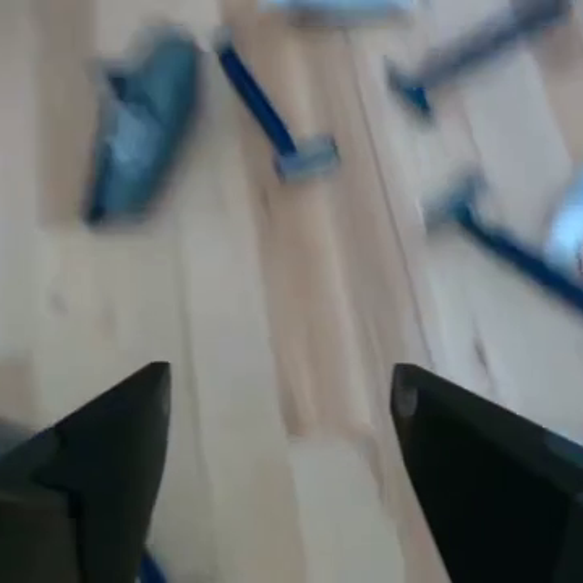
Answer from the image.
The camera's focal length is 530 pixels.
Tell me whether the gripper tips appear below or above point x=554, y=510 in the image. above
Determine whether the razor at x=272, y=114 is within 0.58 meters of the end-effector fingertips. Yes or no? yes
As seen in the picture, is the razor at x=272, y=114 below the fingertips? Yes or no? no
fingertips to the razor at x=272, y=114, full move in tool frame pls 0.013 meters right, 0.046 meters up and 0.240 meters forward
